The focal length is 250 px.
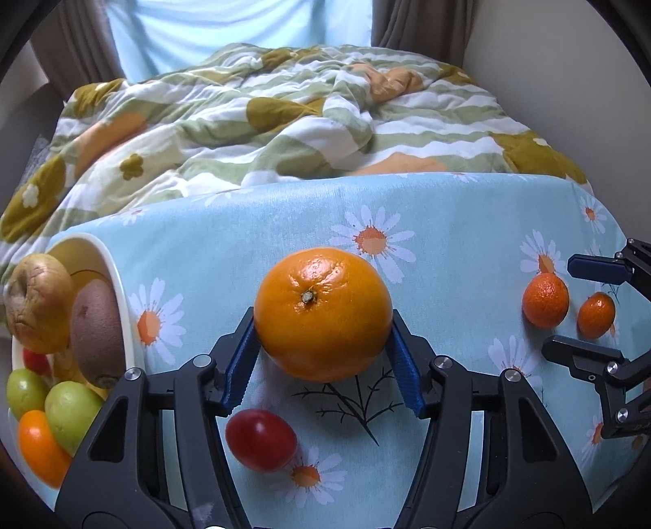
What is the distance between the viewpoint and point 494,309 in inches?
5.02

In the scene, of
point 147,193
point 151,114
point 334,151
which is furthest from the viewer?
point 151,114

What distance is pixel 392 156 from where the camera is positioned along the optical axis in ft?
1.38

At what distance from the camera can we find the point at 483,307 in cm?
12.9

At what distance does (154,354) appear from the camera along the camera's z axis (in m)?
0.12

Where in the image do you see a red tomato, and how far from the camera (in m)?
(261, 439), 0.080 m

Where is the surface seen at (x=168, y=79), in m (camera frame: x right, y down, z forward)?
(-0.462, -0.504, 0.509)

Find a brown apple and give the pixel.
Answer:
(39, 303)

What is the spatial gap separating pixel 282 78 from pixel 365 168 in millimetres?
495

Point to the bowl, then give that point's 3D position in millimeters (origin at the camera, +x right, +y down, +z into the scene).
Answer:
(118, 280), at (-111, 17, 102)

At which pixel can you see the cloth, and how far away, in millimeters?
[447,227], 157 millimeters

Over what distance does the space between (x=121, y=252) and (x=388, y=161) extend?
1.351 feet

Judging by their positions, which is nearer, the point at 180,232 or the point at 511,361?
the point at 511,361

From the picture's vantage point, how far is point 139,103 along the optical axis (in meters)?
0.47

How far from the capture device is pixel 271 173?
0.33 m

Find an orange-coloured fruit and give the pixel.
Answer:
(39, 447)

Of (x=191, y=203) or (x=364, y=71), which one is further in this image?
(x=364, y=71)

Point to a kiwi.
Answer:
(97,330)

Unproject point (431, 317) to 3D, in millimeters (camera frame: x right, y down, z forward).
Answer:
(61, 38, 128)

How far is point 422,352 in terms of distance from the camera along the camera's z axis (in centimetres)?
8.2

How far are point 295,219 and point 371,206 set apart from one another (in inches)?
2.03

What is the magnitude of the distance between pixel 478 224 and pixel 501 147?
0.40 metres

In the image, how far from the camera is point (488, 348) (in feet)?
0.38
